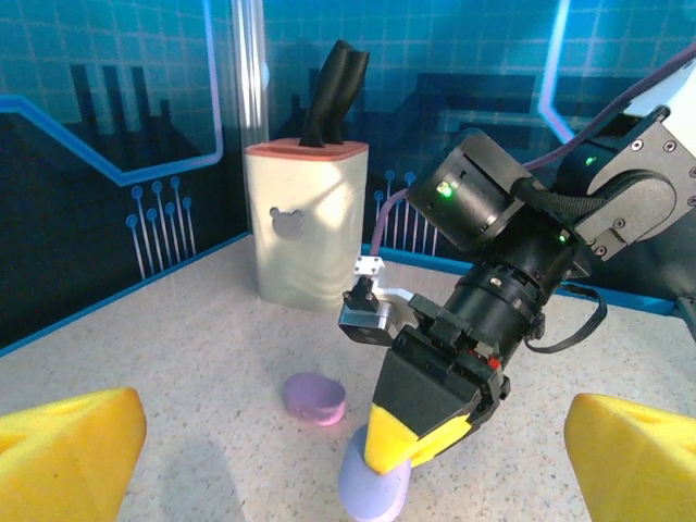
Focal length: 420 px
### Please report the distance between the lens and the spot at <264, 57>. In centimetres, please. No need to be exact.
76 centimetres

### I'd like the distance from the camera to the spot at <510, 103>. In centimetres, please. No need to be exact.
62 centimetres

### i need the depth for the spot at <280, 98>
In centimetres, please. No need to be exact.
78 centimetres

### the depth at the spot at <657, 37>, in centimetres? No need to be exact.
53 centimetres

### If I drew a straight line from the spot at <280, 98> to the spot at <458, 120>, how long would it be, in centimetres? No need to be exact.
33 centimetres

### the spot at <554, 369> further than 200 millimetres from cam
yes

